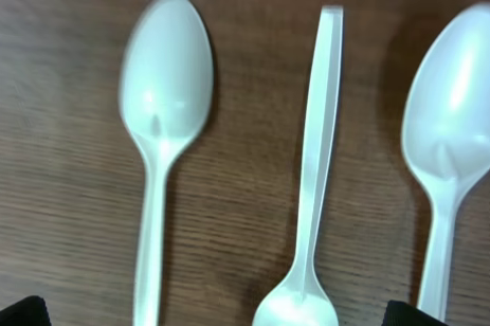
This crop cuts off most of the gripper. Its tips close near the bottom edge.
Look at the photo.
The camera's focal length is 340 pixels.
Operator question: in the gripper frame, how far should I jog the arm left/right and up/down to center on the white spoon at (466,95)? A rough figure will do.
It's 9 cm right and 5 cm up in the gripper's frame.
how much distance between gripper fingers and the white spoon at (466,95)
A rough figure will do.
I'd put it at 11 cm.
